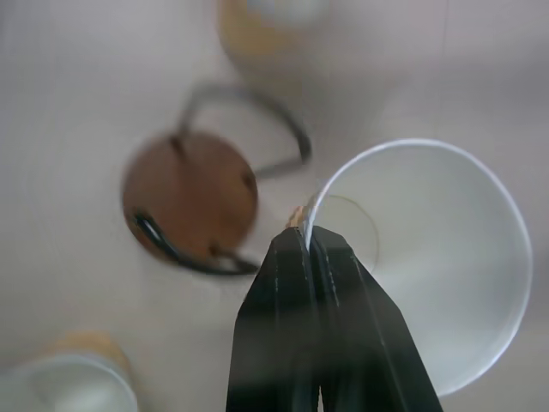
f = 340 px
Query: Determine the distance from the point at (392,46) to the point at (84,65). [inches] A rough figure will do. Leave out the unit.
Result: 12
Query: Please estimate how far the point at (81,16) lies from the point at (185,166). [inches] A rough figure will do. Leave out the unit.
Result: 5
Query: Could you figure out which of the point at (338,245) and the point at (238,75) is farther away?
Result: point at (238,75)
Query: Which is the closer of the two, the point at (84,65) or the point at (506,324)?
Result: point at (506,324)
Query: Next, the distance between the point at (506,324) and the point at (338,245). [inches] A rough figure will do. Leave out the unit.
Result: 2
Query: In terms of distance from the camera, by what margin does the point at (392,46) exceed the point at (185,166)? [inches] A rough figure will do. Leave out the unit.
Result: 4
